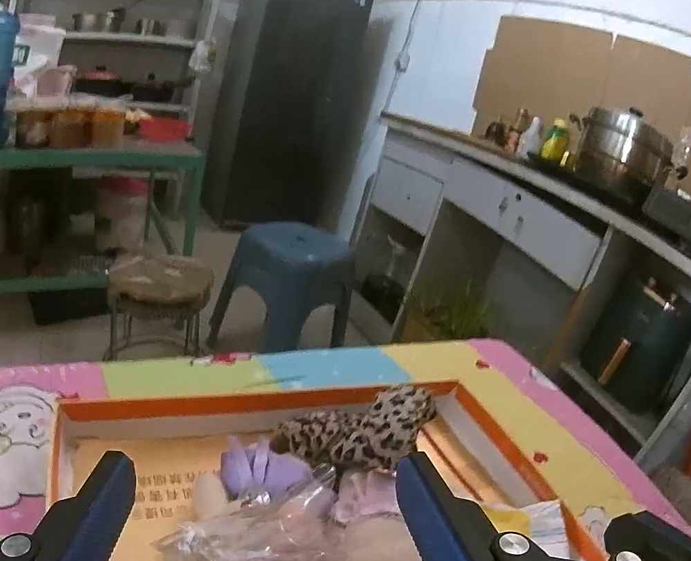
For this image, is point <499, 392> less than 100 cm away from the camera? yes
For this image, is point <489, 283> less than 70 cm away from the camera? no
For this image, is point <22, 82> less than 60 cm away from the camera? no
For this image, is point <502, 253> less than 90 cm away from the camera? no
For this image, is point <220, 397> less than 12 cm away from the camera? no
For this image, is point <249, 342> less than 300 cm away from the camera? yes
